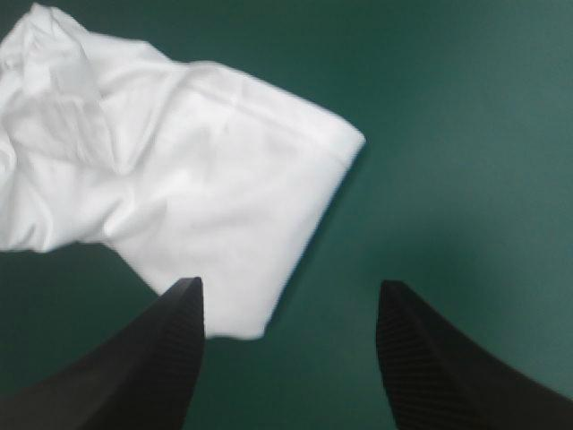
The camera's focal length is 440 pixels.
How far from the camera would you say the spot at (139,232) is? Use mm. about 304 mm
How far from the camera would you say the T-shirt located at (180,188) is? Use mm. about 295 mm
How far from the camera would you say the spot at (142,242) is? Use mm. about 303 mm
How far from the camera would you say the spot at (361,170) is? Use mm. about 272 mm
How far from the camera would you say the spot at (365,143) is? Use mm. about 272 mm
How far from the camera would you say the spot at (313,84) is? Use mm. about 287 mm
